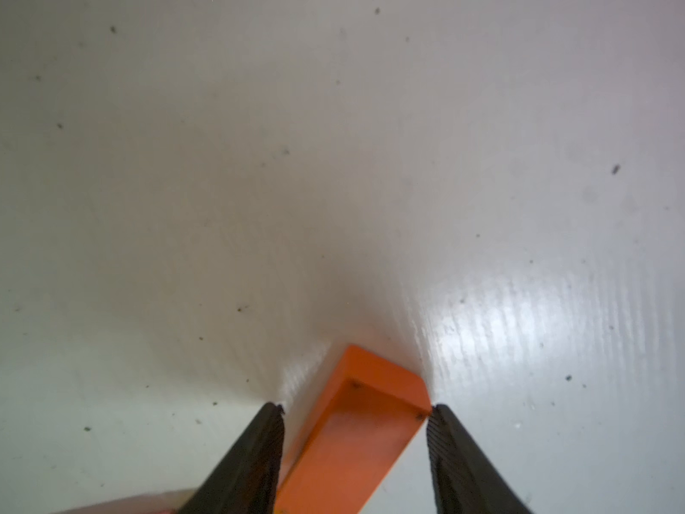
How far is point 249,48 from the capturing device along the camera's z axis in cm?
7.4

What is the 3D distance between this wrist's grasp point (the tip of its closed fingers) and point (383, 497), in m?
0.051

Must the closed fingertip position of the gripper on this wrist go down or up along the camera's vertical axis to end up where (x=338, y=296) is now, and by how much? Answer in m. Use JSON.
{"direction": "up", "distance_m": 0.038}

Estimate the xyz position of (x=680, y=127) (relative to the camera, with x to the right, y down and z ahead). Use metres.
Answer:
(0.089, -0.032, 0.070)

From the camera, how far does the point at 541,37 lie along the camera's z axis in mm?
67

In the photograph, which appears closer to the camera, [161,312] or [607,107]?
[607,107]

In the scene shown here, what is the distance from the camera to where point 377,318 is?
94 millimetres

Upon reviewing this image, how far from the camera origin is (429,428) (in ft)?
0.256

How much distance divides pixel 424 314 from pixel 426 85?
0.063 metres

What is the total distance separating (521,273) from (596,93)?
1.87 inches

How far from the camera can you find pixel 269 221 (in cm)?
8.7

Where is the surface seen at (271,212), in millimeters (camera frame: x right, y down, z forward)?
(-21, -12, 86)

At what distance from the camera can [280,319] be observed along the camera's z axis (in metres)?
0.097

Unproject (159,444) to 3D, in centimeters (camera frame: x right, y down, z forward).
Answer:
(-7.0, 6.8, 11.4)

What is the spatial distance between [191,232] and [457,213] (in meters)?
0.080

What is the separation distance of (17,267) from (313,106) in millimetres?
105

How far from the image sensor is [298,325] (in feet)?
0.318

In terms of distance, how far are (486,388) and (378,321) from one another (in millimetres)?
47

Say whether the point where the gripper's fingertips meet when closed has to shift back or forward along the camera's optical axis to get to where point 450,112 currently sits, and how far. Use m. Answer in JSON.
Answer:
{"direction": "back", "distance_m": 0.022}

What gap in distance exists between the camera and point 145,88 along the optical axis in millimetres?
79

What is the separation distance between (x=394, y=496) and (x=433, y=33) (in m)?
0.153

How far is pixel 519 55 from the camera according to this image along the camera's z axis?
0.069m

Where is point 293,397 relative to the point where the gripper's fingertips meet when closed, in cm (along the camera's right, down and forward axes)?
(-2.3, -0.2, 1.0)

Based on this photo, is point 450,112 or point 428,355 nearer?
point 450,112
